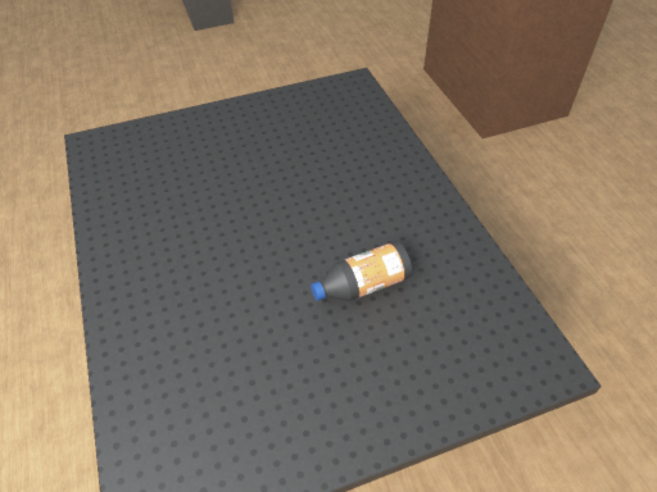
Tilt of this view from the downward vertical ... 40 deg
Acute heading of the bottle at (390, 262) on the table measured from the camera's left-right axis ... 24 deg
